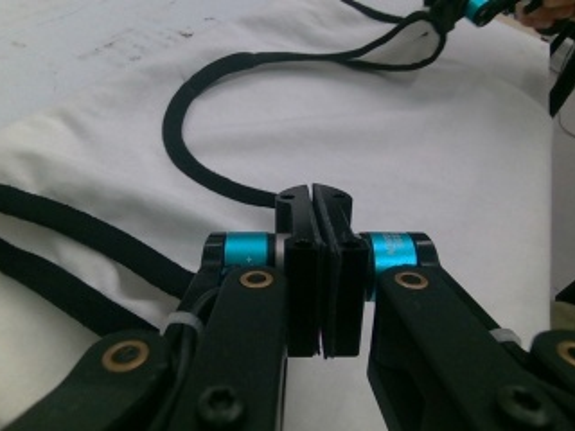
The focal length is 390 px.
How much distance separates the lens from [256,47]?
0.261 meters

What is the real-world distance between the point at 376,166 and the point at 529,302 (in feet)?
0.311

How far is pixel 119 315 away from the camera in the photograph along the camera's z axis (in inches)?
4.17

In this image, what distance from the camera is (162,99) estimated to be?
0.202m

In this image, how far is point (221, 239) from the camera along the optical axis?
0.092 meters

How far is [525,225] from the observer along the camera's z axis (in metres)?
0.209

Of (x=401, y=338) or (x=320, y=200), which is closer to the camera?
(x=401, y=338)

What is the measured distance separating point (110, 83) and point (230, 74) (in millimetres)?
69

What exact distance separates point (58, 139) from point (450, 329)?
169 millimetres

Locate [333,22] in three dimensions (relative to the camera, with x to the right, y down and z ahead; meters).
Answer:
(0.035, -0.149, 0.301)

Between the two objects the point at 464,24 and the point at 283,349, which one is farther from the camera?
the point at 464,24

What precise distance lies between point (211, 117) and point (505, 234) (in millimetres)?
162

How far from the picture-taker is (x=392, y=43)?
30.0cm

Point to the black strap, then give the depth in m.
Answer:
(180,149), 0.178 m

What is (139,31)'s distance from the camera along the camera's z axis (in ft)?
0.784

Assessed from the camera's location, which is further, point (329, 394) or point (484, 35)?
point (484, 35)

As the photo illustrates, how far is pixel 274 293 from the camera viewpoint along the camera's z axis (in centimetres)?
7.0

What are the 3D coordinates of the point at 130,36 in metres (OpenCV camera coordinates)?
(-0.096, -0.109, 0.233)
